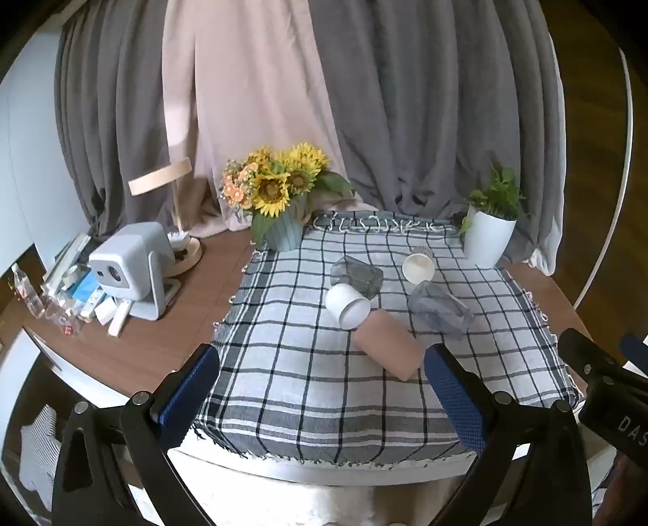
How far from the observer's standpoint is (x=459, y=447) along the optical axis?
10.11 inches

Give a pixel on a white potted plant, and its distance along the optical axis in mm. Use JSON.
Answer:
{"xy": [489, 237], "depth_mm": 519}

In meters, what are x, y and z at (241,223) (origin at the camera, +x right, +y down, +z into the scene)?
(-0.274, -0.133, 0.792)

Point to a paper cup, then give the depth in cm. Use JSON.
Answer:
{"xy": [419, 265], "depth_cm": 51.5}

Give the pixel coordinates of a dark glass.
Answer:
(357, 275)

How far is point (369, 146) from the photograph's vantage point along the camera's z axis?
60.9 centimetres

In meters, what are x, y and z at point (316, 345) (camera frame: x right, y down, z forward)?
(-0.013, 0.139, 0.409)

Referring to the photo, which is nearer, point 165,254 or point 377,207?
point 165,254

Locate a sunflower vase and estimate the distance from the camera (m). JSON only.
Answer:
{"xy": [284, 230], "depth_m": 0.618}

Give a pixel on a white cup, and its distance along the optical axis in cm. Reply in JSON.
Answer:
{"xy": [347, 306], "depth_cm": 40.8}

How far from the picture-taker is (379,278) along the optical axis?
483 mm

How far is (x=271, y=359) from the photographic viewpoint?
38.4 centimetres

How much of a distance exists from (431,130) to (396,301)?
1.495 ft

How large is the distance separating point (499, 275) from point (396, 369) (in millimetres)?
439

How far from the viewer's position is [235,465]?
33.1 cm

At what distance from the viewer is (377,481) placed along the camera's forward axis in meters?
0.382

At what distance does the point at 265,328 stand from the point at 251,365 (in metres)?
0.083

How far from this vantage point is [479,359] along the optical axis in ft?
1.162

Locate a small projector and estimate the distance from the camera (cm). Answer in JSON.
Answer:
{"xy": [133, 267], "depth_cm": 37.6}

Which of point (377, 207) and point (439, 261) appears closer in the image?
point (439, 261)

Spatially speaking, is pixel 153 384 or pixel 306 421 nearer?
pixel 306 421

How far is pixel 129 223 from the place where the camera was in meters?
0.686

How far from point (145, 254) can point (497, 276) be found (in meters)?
0.825
